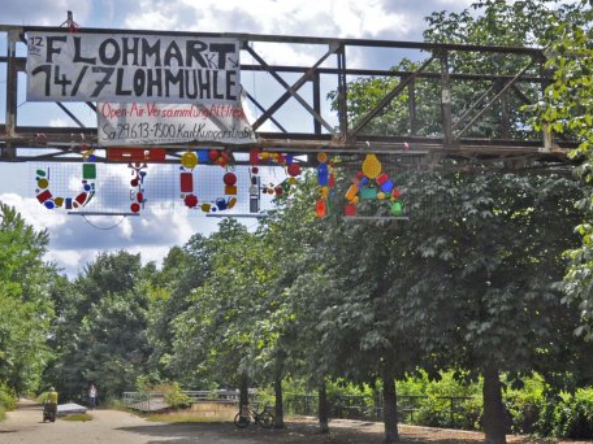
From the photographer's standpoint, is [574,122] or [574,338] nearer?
[574,122]

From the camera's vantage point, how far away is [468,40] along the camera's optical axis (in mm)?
21998

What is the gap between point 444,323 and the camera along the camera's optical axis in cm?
1930

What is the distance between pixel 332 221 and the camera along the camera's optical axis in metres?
22.1

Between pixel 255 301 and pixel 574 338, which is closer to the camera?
pixel 574 338

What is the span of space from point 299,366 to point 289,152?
43.7ft

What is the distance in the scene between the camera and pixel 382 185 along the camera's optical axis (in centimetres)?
1568

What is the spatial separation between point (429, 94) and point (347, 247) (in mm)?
3721

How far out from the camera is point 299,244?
27112 mm

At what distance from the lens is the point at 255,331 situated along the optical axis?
1119 inches

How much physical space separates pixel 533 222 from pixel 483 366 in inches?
118

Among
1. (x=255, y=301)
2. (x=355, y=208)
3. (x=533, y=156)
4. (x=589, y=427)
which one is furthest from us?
(x=255, y=301)

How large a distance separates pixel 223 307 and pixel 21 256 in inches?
1219

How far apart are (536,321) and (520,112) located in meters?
4.13

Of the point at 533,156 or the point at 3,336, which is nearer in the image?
the point at 533,156

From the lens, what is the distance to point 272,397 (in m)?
44.1

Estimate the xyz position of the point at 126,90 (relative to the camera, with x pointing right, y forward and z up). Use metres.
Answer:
(-2.29, 13.15, 1.78)

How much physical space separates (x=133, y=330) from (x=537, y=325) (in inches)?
2250

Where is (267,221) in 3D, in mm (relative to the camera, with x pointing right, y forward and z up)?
(-986, 32583, 21)

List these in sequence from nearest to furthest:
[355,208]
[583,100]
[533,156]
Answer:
[583,100]
[533,156]
[355,208]

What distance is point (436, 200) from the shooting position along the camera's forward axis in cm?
1950

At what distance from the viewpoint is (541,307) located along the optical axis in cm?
1883

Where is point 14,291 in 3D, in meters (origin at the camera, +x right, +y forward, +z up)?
(-15.16, 51.86, -3.75)
